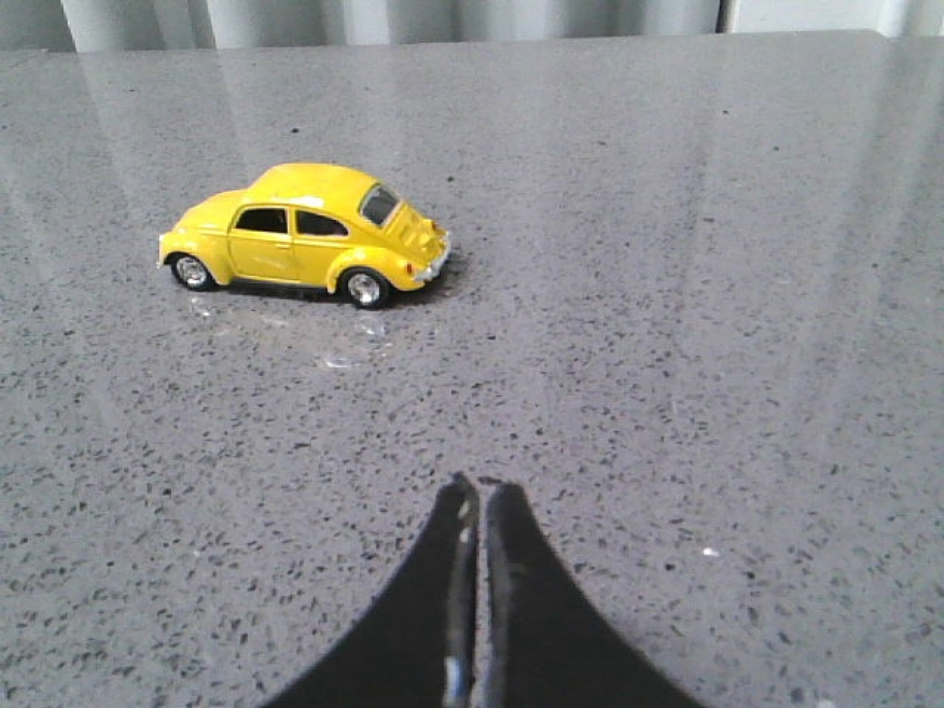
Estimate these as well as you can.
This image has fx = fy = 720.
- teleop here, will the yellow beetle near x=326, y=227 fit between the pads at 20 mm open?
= Nope.
